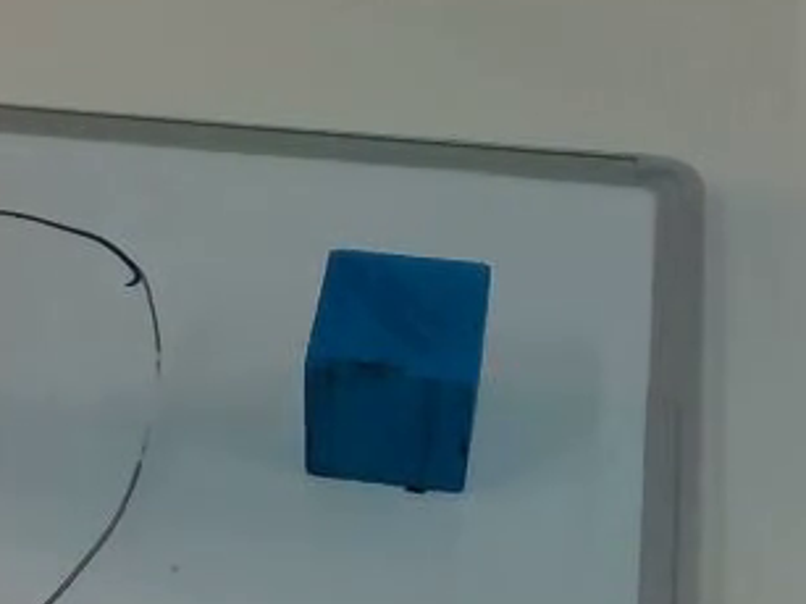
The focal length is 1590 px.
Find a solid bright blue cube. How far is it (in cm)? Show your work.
Position in the image: (400, 319)
Edge pixels: (378, 483), (407, 256)
Apparent span = √((407 - 378)² + (483 - 256)²) = 229 px
True span ≈ 6.9 cm
Distance from the camera = focal length × true span / apparent span = 1590 × 6.9 / 229 = 47.9 cm
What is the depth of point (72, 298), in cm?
54.7
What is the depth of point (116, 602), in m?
0.463
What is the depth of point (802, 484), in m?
0.495
